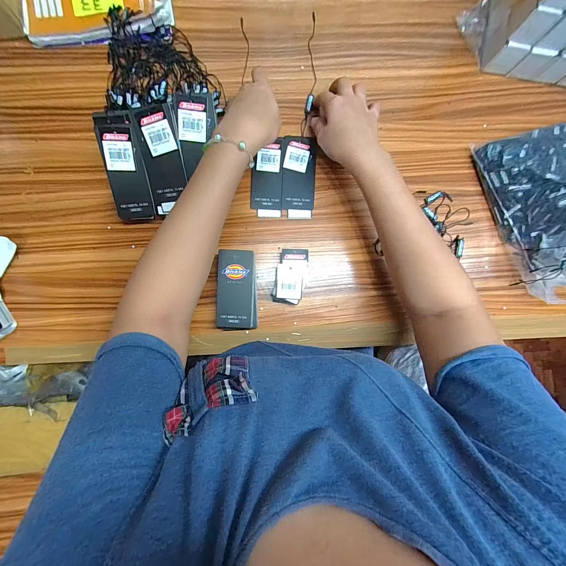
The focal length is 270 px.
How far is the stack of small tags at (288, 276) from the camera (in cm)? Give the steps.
Opposite edges: (295, 249), (287, 304)
Actual span ≈ 8.2 cm
Apparent span = sqrt((295 - 287)^2 + (304 - 249)^2) = 56 px
Distance = focal length * actual span / apparent span = 270 * 8.2 / 56 = 39.5 cm
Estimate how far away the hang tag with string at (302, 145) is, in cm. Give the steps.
Opposite edges: (313, 10), (312, 216)
Actual span ≈ 31.0 cm
Apparent span = sqrt((313 - 312)^2 + (216 - 10)^2) = 206 px
Distance = focal length * actual span / apparent span = 270 * 31.0 / 206 = 40.6 cm
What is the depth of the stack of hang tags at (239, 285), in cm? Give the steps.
Opposite edges: (237, 250), (236, 329)
Actual span ≈ 11.6 cm
Apparent span = sqrt((237 - 236)^2 + (329 - 250)^2) = 79 px
Distance = focal length * actual span / apparent span = 270 * 11.6 / 79 = 39.6 cm
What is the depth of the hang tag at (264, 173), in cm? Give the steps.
Opposite edges: (277, 138), (276, 218)
Actual span ≈ 12.0 cm
Apparent span = sqrt((277 - 276)^2 + (218 - 138)^2) = 80 px
Distance = focal length * actual span / apparent span = 270 * 12.0 / 80 = 40.5 cm
